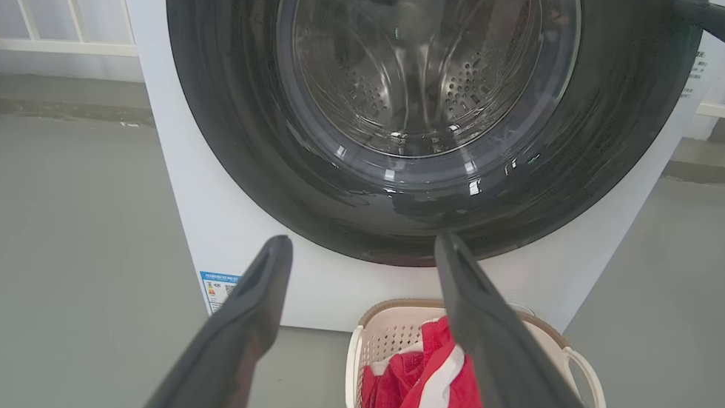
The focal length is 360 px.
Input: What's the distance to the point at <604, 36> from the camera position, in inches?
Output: 13.0
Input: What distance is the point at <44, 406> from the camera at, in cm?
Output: 46.0
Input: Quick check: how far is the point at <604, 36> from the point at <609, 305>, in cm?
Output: 65.8
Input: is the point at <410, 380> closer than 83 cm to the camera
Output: Yep
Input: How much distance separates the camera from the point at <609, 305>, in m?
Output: 0.766
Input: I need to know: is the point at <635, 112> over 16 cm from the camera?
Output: Yep
